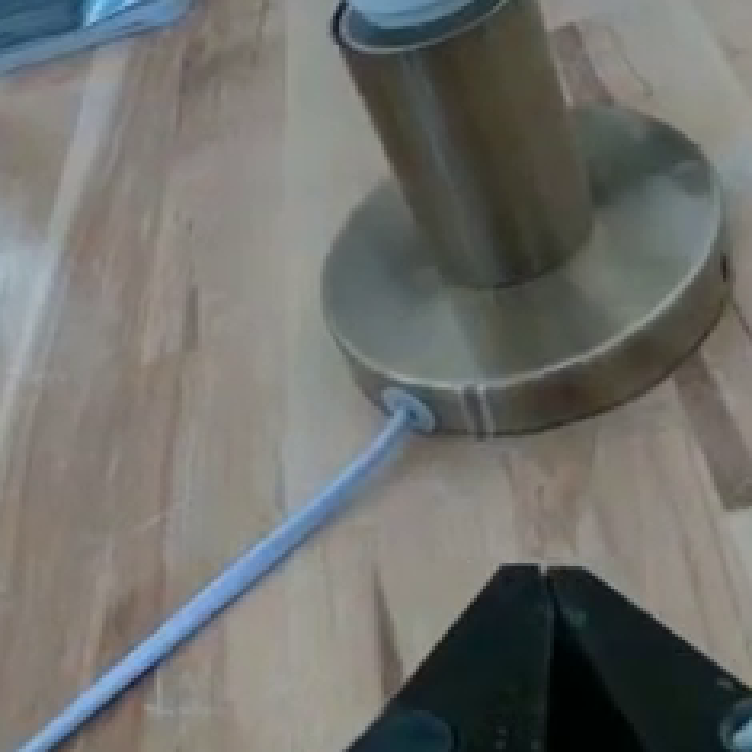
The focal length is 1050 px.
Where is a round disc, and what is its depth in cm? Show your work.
Position in the image: (529, 353)
Edge pixels: (346, 352), (722, 208)
Size in the image = √((722 - 346)² + (352 - 208)²) = 403 px
True size ≈ 8.3 cm
Depth = focal length · true size / size in the image = 1050 · 8.3 / 403 = 21.6 cm
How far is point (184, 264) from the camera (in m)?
0.29
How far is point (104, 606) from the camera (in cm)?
20.4
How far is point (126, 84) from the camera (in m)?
0.38
